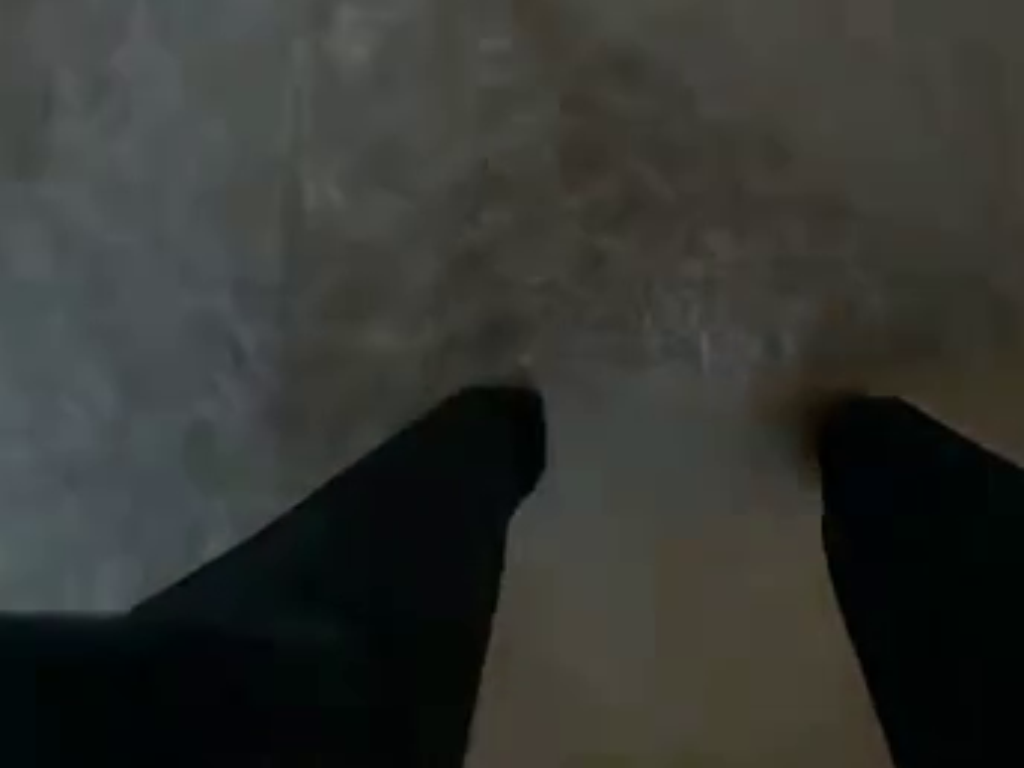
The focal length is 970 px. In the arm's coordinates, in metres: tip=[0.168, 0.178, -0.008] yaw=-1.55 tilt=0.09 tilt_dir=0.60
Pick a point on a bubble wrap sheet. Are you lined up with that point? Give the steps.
Bubble wrap sheet: at (647, 349)
Going straight down, the gripper lands at: (659, 410)
Gap right in the picture: about -0.002 m
Gap up in the picture: about 0.010 m
Picture right, in the arm's axes = (cos(yaw), sin(yaw)) = (cos(-1.55), sin(-1.55)) = (0.021, -1.000)
Picture up, in the arm's axes = (-sin(yaw), cos(yaw)) = (1.000, 0.021)
Move = gap right * picture right + gap up * picture up = -0.002 * (0.021, -1.000) + 0.010 * (1.000, 0.021) = (0.010, 0.002) m
New position = tip + move = (0.168, 0.178) + (0.010, 0.002) = (0.178, 0.180) m
Distance to move = sqrt(0.010^2 + 0.002^2) = 0.010 m
Lined up (within 0.02 m)? 0.010 < 0.02, so yes
